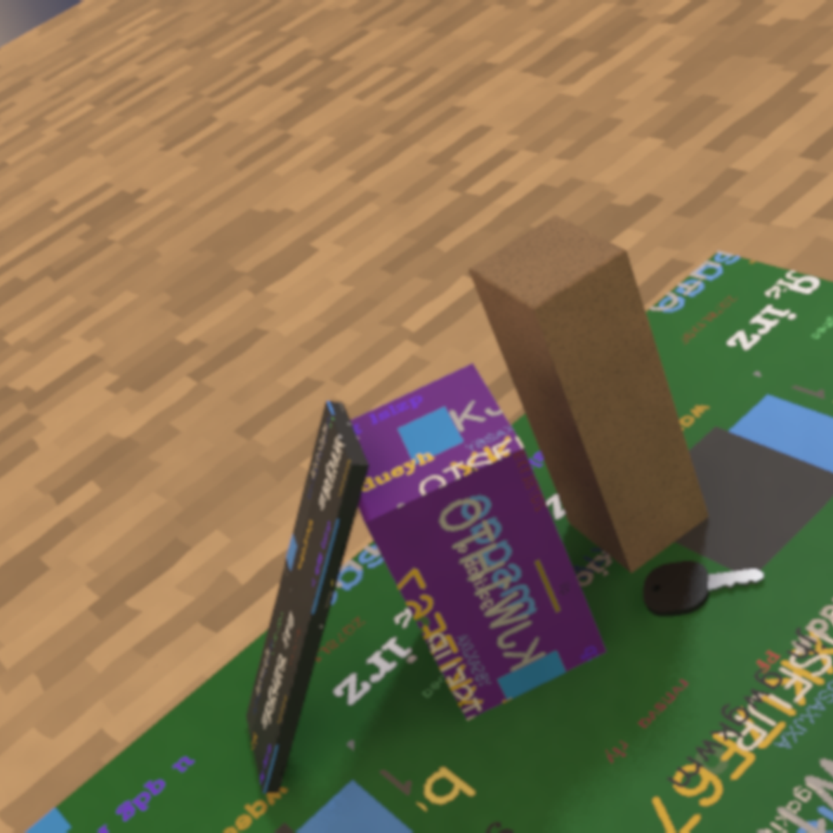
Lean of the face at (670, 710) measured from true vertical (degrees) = 90
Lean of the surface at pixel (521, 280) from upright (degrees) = 90
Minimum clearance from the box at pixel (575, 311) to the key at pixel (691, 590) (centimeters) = 0.8
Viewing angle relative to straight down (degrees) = 56
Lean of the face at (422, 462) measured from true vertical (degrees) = 90
